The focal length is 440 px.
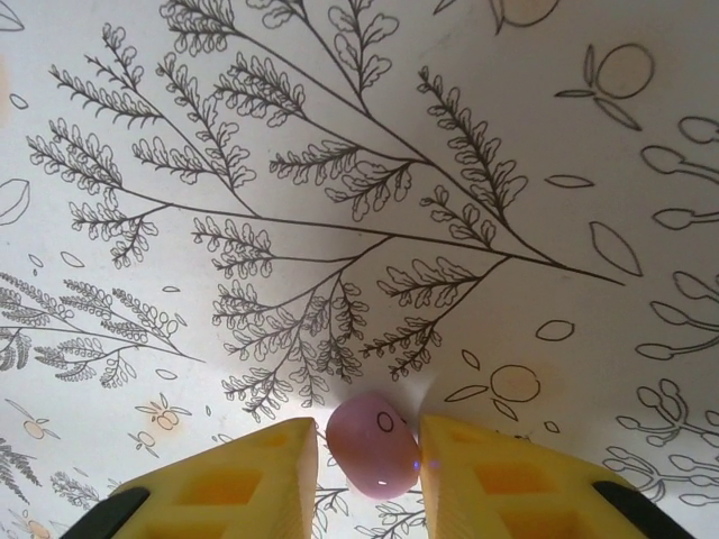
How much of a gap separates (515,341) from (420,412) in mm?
27

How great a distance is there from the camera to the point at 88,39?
8.2 centimetres

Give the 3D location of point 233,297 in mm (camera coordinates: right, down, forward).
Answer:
(-29, 6, 97)

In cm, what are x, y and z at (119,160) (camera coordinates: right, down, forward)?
(-5.1, -2.3, 9.1)

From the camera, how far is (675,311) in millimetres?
69

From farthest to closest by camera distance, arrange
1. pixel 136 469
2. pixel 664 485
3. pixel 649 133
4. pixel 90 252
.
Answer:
pixel 136 469 → pixel 90 252 → pixel 664 485 → pixel 649 133

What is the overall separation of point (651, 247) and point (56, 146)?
0.118 meters

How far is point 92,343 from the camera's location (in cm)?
11.9

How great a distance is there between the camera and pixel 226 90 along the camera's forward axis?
0.255 ft

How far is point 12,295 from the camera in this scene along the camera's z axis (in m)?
0.122

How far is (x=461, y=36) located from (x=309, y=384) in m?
0.075

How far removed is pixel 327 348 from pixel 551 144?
58 mm

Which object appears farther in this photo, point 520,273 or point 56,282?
point 56,282

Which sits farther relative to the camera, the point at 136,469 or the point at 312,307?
the point at 136,469

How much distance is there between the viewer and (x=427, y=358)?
87 millimetres

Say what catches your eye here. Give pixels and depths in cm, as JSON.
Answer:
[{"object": "table", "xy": [337, 168], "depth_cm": 7.7}, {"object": "loose earbud", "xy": [372, 456], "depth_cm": 9.0}]

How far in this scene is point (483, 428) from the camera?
0.270 feet

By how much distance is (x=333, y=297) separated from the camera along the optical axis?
0.089 meters
